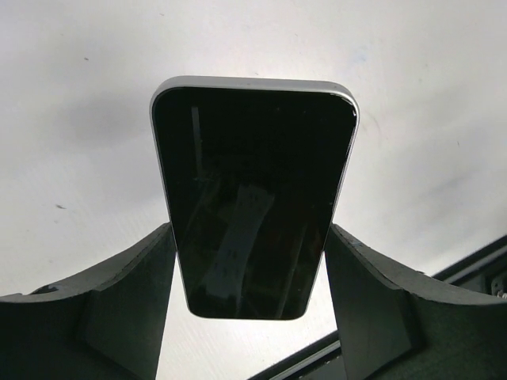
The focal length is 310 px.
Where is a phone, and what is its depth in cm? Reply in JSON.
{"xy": [254, 150], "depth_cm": 11.1}
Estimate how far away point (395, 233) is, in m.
0.39
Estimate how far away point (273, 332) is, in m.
0.36
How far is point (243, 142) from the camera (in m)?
0.11
